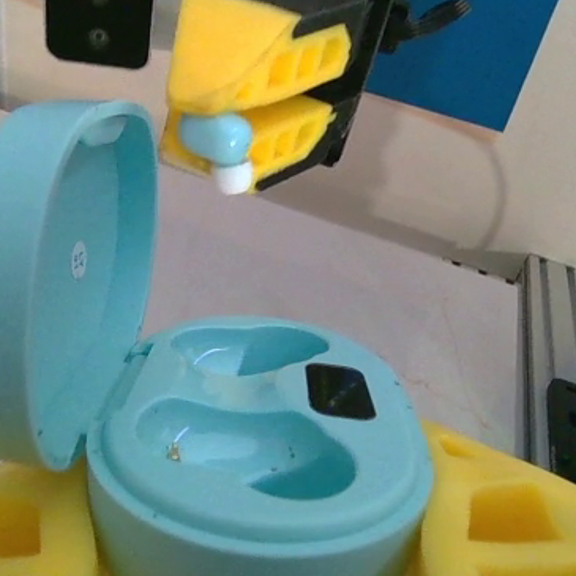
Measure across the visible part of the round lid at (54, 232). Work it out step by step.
Physical size: about 3.7 cm
Endpoints: (22, 461), (73, 103)
Size in the image = sqrt((73 - 22)^2 + (461 - 103)^2) = 362 px
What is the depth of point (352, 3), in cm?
18.3
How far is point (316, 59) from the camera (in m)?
0.187
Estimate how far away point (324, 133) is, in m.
0.222
